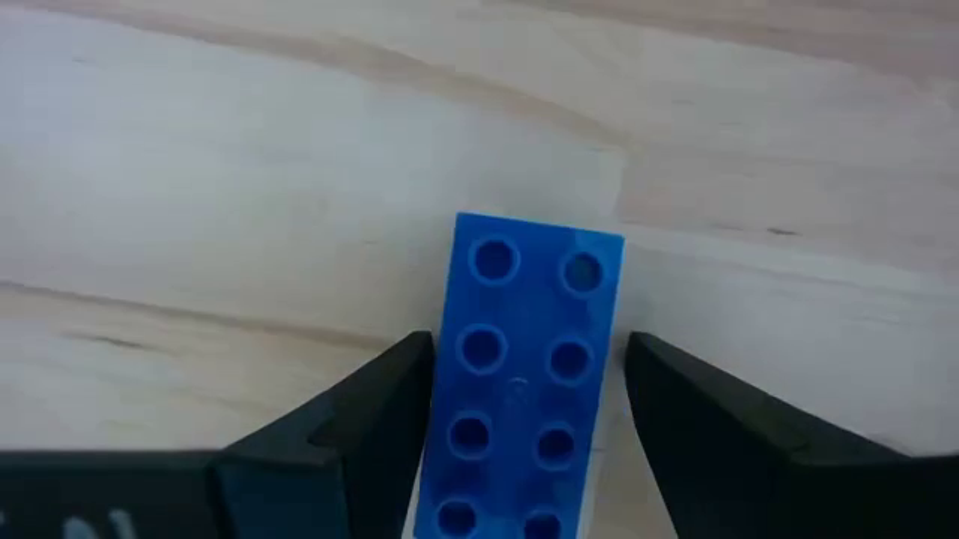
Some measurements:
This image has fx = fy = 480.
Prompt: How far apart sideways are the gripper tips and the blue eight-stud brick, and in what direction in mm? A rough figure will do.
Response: 3 mm to the left

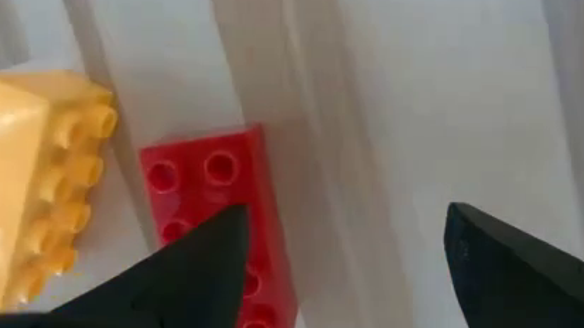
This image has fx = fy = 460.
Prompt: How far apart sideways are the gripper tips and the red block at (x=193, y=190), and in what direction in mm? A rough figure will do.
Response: 41 mm to the left

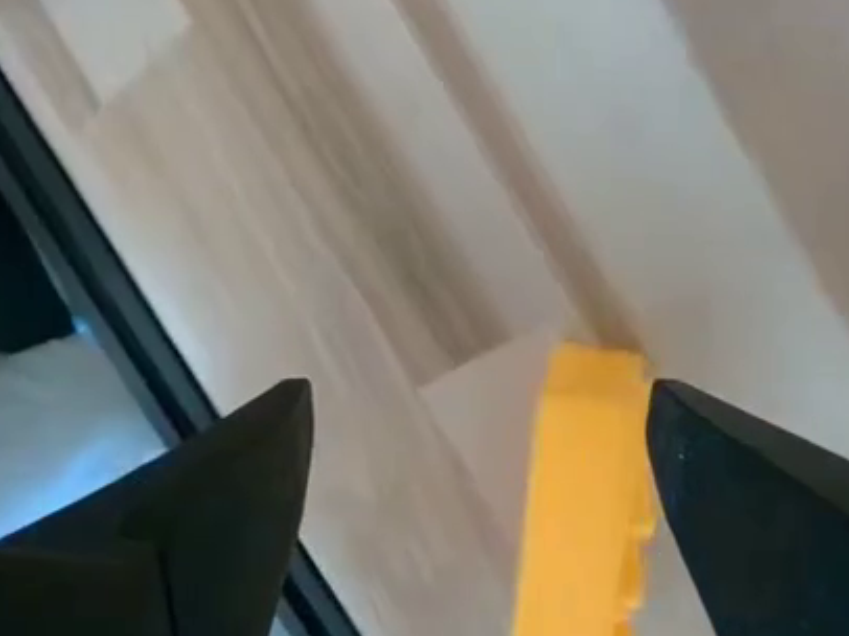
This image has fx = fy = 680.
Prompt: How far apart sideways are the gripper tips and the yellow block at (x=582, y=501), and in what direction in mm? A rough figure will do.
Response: 18 mm to the right

